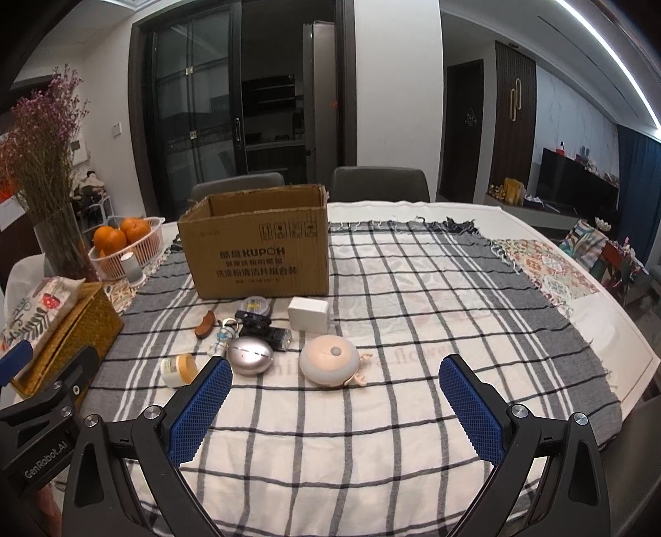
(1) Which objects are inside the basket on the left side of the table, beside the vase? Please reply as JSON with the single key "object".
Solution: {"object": "orange fruits"}
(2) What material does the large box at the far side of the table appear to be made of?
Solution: Brown corrugated cardboard
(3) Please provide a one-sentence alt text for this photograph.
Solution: A robotic gripper is positioned over a dining table bearing a checked cloth, a box and assorted small items.
(4) What would you say the width of the object at x=307, y=313 is?
Solution: ~58 millimetres
(5) how far away is the white-and-yellow jar at x=178, y=370 from the camera in this shot
Solution: ~251 millimetres
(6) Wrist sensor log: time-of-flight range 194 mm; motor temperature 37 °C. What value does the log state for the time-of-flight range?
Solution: The log states a time-of-flight range of 194 mm.
(7) Between the open cardboard box at x=258, y=252 and the silver egg-shaped case at x=250, y=355, which is at greater depth?
Solution: The open cardboard box
